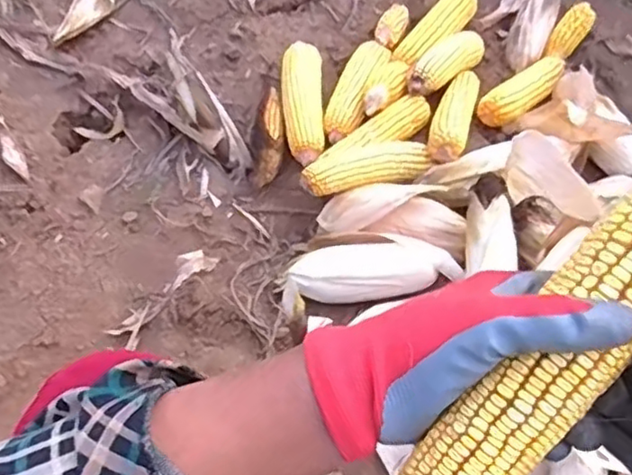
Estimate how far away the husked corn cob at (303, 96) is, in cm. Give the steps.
Endpoints: (299, 41), (304, 166)
True size: about 18.5 cm
Apparent size = sqrt((304 - 299)^2 + (166 - 41)^2) = 125 px
Focal length: about 640 px
Distance = focal length * true size / apparent size = 640 * 18.5 / 125 = 94.7 cm
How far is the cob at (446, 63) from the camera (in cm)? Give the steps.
Endpoints: (407, 86), (482, 38)
True size: about 13.3 cm
Apparent size = sqrt((482 - 407)^2 + (86 - 38)^2) = 89 px
Distance = focal length * true size / apparent size = 640 * 13.3 / 89 = 95.6 cm
